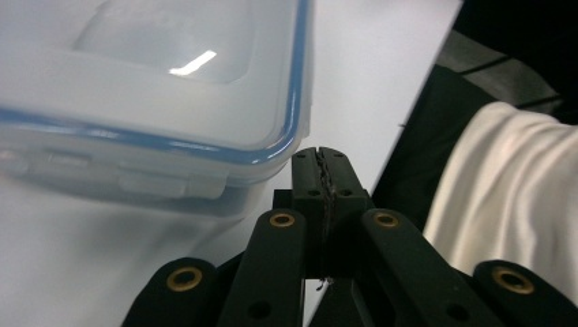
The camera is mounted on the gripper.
Operator: Of the surface at (168,230) and the surface at (419,89), which has the smaller depth?
Robot: The surface at (168,230)
Operator: How far away does the surface at (132,57) sit from the point where this was shot, in cm?
Robot: 17.5 cm
Operator: The white sleeve seen at (509,198) is how far from the camera, in cm?
Robot: 19.9 cm
